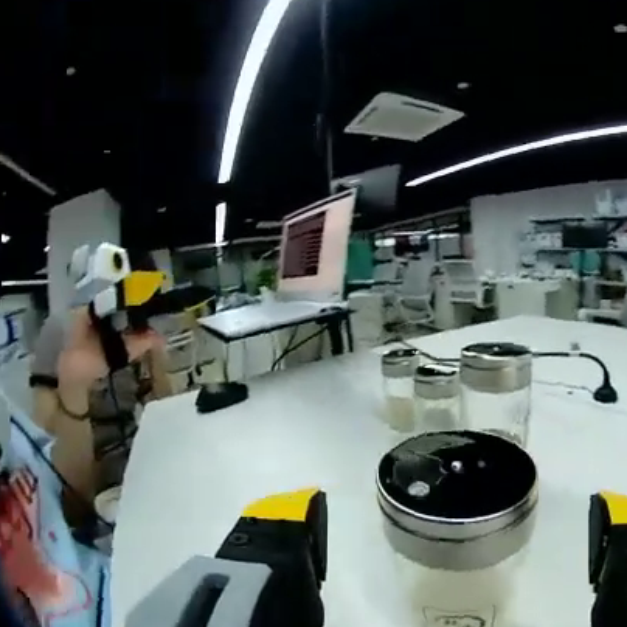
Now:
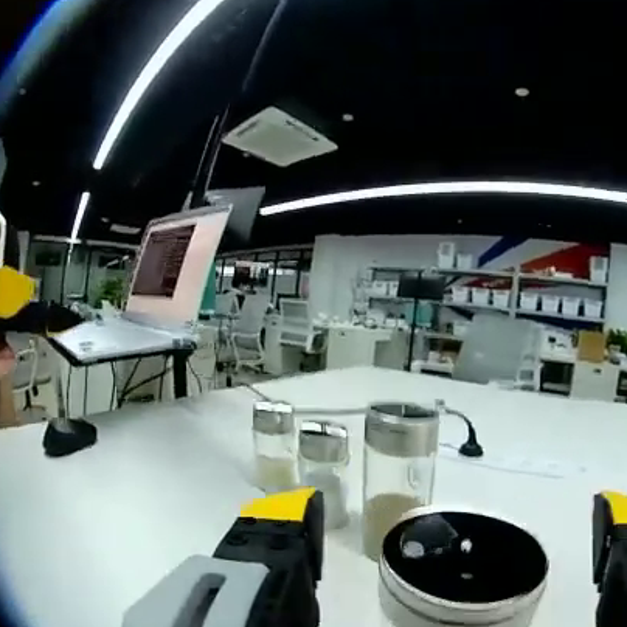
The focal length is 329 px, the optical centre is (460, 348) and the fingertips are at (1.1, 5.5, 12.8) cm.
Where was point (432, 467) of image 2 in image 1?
[527, 404]
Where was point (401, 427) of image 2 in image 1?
[491, 365]
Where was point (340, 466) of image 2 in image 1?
[453, 402]
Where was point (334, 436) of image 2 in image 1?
[443, 376]
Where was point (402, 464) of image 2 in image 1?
[502, 401]
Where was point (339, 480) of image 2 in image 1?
[449, 416]
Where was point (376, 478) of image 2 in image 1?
[477, 414]
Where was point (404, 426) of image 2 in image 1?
[494, 363]
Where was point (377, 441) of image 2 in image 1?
[471, 378]
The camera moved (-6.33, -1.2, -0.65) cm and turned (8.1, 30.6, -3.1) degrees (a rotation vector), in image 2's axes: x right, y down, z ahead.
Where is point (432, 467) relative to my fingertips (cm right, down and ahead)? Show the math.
In image 1: (527, 404)
Lens distortion: small
With the camera's turn undone = (527, 404) rotated by (-8.1, -30.6, 3.1) degrees = (340, 457)
Shift in x = 340 − 432 = -92 px
Pixels from centre = 340 − 460 = -120 px
Depth = (focal length × move right − pixels from centre × move ahead) / shift = (329 × (-6.33) − (-120) × (-0.65)) / (-92) = (-2082.57 − 78) / (-92) = -2160.57 / (-92) = 23.5 cm
Right of the camera ≈ -2.1 cm
Down from the camera ≈ 9.0 cm
Offset = (right, down, depth) − fingertips = (-2.1, 9.0, 23.5) − (1.1, 5.5, 12.8) = (-3.2, 3.5, 10.7) cm
Between the fingers? no
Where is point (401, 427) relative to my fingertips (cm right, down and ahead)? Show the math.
In image 1: (491, 365)
Lens distortion: small
With the camera's turn undone = (491, 365) rotated by (-8.1, -30.6, 3.1) degrees = (301, 414)
Shift in x = 301 − 401 = -100 px
Pixels from centre = 301 − 460 = -159 px
Depth = (focal length × move right − pixels from centre × move ahead) / shift = (329 × (-6.33) − (-159) × (-0.65)) / (-100) = (-2082.57 − 103.35) / (-100) = -2185.92 / (-100) = 21.9 cm
Right of the camera ≈ -4.1 cm
Down from the camera ≈ 5.4 cm
Offset = (right, down, depth) − fingertips = (-4.1, 5.4, 21.9) − (1.1, 5.5, 12.8) = (-5.2, -0.1, 9.1) cm
Between the fingers? no
